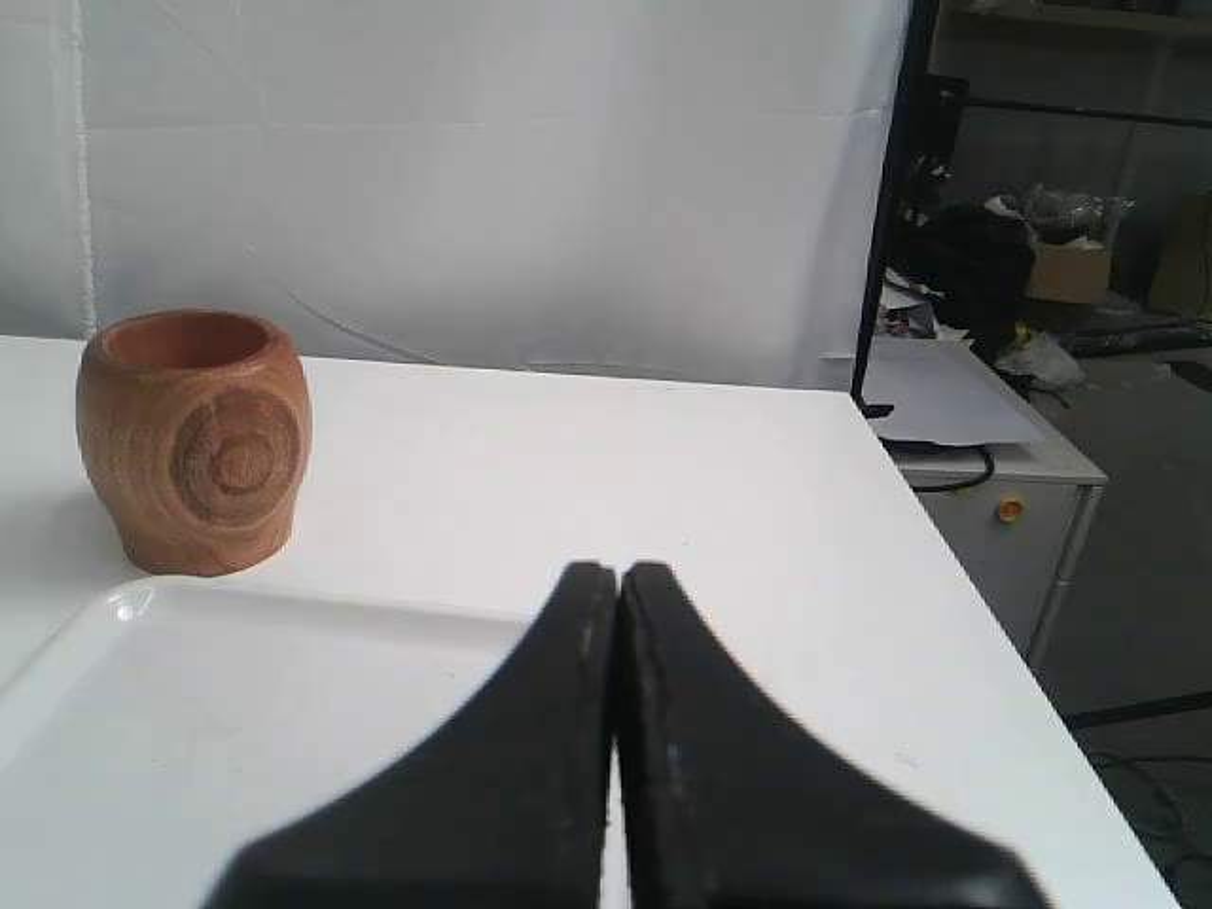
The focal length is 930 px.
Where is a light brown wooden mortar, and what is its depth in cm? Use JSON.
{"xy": [196, 442], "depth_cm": 41.6}
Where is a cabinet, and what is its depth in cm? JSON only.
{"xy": [995, 502], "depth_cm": 101.9}
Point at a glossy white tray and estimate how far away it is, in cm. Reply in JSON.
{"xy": [207, 730], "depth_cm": 36.8}
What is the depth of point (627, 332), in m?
0.81
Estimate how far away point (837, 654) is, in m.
0.45
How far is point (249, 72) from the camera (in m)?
0.71
